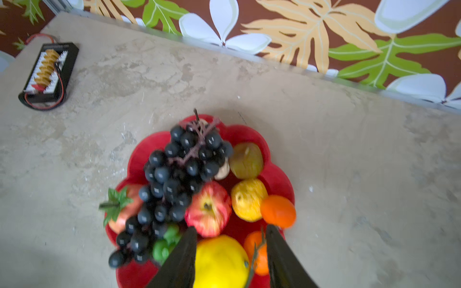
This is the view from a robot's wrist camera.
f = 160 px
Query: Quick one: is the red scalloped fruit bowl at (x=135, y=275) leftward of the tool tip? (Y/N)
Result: Y.
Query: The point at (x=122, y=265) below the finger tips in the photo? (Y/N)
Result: Y.
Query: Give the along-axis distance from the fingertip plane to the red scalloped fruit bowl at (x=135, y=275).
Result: That'd be 0.053 meters.
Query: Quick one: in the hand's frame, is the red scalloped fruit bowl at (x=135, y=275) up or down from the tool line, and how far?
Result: Shift 0.147 meters down.
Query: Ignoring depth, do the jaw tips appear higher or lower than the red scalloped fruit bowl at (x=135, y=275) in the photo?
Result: The jaw tips are higher in the photo.
